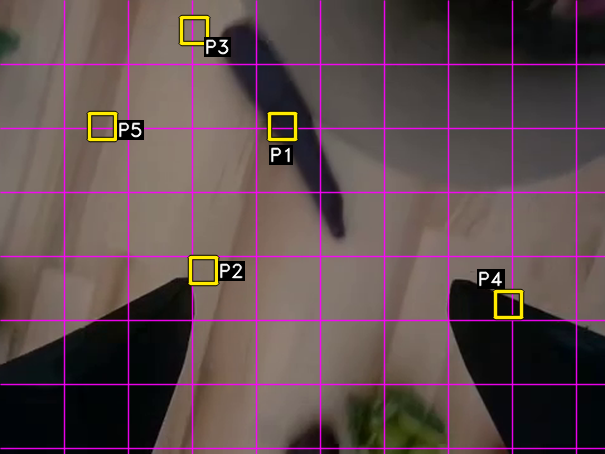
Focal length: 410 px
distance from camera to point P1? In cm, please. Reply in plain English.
The camera is 28.0cm from point P1.

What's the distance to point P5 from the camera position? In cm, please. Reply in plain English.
I'd say 29.9cm.

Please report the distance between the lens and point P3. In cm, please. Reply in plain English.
I'd say 30.0cm.

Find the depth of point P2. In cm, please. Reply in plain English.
Maybe 30.9cm.

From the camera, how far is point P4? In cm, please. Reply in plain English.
Roughly 9.0cm.

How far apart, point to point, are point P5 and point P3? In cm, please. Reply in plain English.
Roughly 9.9cm in a straight line.

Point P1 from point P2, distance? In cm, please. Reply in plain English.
Approximately 12.3cm.

